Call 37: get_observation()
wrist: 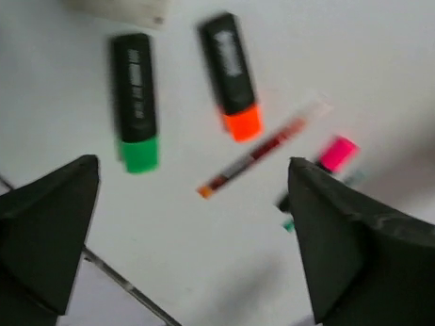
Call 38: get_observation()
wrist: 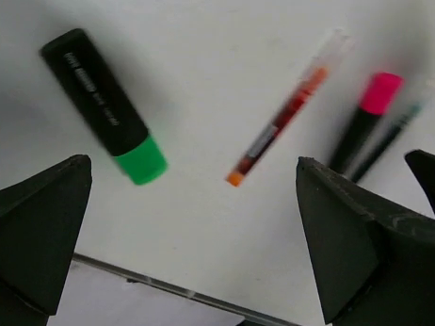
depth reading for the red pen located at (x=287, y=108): 27.6 cm
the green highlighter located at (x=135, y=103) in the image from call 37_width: 2.7 cm
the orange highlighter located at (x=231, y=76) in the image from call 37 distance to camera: 24.9 cm
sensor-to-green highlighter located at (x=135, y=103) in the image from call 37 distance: 23.3 cm
